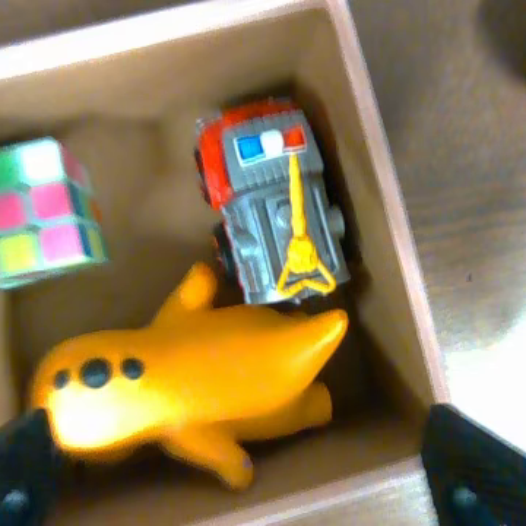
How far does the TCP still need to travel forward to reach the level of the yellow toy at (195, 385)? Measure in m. 0.09 meters.
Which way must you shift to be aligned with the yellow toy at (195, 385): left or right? Left.
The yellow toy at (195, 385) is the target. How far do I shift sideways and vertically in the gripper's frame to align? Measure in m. 0.02 meters to the left, then 0.06 meters down.
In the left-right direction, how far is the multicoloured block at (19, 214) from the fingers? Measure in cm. 10 centimeters to the left.
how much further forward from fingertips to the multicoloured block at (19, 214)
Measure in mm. 126 millimeters.
